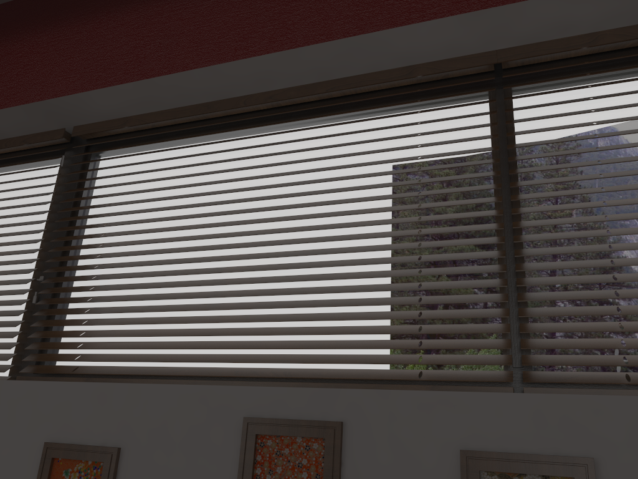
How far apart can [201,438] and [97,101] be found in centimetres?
120

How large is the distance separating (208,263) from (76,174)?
67 cm

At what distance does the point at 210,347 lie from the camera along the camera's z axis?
1466 millimetres

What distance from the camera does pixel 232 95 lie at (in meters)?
1.72

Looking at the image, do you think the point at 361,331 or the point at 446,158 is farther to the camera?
the point at 446,158

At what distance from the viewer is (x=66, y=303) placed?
169 centimetres

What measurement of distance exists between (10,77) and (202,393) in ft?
4.76

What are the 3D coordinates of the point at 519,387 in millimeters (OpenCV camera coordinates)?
(439, 322, 1206)

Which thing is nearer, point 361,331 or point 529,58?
point 361,331

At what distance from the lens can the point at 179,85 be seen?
5.55 feet

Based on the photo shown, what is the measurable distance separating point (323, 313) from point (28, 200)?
1282 mm

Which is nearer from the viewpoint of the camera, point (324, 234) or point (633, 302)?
point (633, 302)

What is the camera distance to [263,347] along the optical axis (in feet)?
4.64

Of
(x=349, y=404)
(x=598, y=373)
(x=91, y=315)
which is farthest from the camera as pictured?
(x=91, y=315)

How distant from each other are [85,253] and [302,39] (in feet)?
3.27

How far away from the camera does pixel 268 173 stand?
1.68 metres

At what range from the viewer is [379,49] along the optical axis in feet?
4.86

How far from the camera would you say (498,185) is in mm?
1353

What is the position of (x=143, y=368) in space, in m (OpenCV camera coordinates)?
(-0.49, 0.36, 1.54)

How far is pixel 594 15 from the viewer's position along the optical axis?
1.33 metres

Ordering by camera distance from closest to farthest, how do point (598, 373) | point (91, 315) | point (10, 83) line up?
point (598, 373)
point (91, 315)
point (10, 83)

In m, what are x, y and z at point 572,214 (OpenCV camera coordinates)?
(0.61, -0.06, 1.32)

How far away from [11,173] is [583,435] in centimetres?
200
